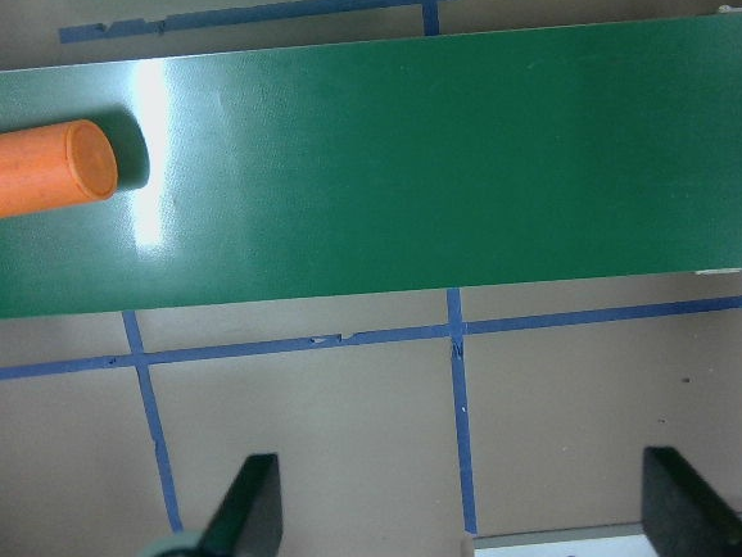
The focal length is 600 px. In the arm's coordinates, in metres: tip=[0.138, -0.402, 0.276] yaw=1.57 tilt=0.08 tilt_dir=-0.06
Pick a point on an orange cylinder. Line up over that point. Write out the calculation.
Orange cylinder: at (55, 166)
Where the gripper would land: (434, 276)
Offset right in the image ~ -0.205 m
Offset up in the image ~ 0.075 m
Image right, in the arm's axes = (cos(yaw), sin(yaw)) = (cos(1.57), sin(1.57)) = (0.001, 1.000)
Image up, in the arm's axes = (-sin(yaw), cos(yaw)) = (-1.000, 0.001)
Move = offset right * image right + offset up * image up = -0.205 * (0.001, 1.000) + 0.075 * (-1.000, 0.001) = (-0.075, -0.205) m
Target = tip + move = (0.138, -0.402) + (-0.075, -0.205) = (0.063, -0.607) m
Length of the move = sqrt((-0.075)**2 + (-0.205)**2) = 0.218 m
Lined up to begin with (within 0.02 m)? 0.218 >= 0.02, so no
